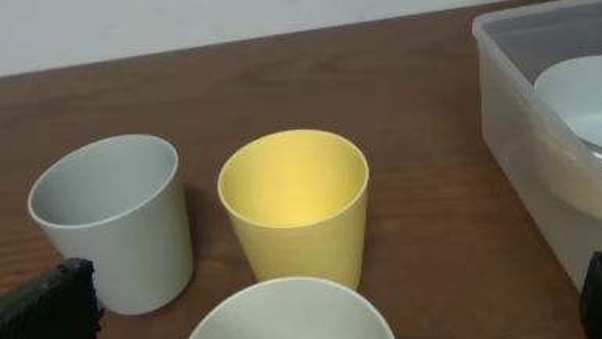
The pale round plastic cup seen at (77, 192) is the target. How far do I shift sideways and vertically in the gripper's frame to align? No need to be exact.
You'd move 6 inches to the left and 4 inches down.
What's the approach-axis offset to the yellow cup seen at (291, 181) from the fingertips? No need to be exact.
7 inches from the fingertips.
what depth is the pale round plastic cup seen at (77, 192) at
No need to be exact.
Approximately 11 inches.
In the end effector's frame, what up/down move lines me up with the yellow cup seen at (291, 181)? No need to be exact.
The up/down offset of the yellow cup seen at (291, 181) from the tool axis, in the gripper frame, is 4 inches down.
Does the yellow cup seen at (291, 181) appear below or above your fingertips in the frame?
The yellow cup seen at (291, 181) appears above the fingertips in the frame.
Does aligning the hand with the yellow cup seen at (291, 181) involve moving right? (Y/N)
N
